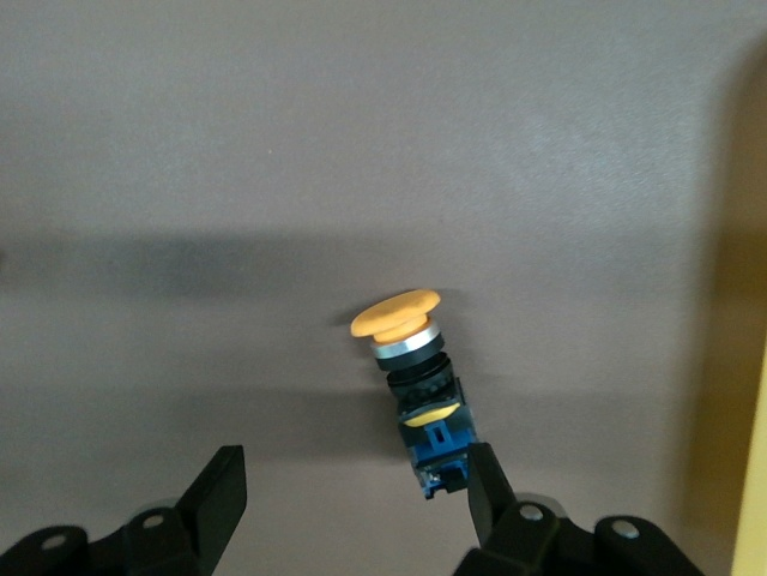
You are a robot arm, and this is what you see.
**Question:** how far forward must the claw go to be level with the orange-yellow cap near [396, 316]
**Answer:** Approx. 2.7 centimeters

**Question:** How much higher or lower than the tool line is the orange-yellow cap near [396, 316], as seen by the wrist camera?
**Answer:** 4.6 centimeters up

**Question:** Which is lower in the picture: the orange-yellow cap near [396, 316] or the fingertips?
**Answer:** The fingertips

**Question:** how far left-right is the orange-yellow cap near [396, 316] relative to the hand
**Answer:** 1.5 centimeters right

